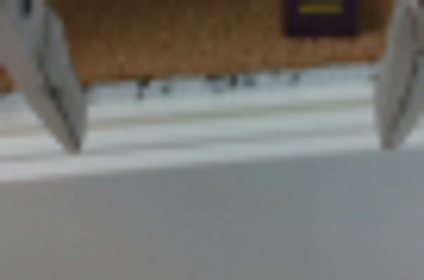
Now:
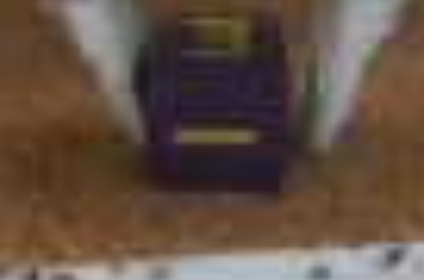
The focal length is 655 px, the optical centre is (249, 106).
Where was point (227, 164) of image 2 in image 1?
[325, 22]
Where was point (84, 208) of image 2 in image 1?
[251, 49]
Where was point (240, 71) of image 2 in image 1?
out of view
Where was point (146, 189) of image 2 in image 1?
[281, 39]
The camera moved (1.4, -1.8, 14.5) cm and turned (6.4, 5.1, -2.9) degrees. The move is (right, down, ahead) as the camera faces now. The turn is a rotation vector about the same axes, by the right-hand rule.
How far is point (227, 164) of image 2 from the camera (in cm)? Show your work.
Match in image 1: (325, 22)
Lens distortion: small
Corrected for the turn = (325, 22) rotated by (-6.4, -5.1, 2.9) degrees = (268, 98)
Parallax in y = 98 - 164 = -66 px
Pixels from centre = 98 - 106 = -8 px
Depth = (focal length * move down - pixels from centre * move ahead) / parallax = (655 * (-1.8) - (-8) * 14.5) / (-66) = (-1179 - (-116)) / (-66) = -1063 / (-66) = 16.1 cm
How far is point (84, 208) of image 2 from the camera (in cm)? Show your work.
Match in image 1: (251, 49)
Lens distortion: small
Corrected for the turn = (251, 49) rotated by (-6.4, -5.1, 2.9) degrees = (194, 121)
Parallax in x = 194 - 84 = 110 px
Pixels from centre = 194 - 249 = -55 px
Depth = (focal length * move right - pixels from centre * move ahead) / parallax = (655 * 1.4 - (-55) * 14.5) / 110 = (917 - (-797.5)) / 110 = 1714.5 / 110 = 15.6 cm
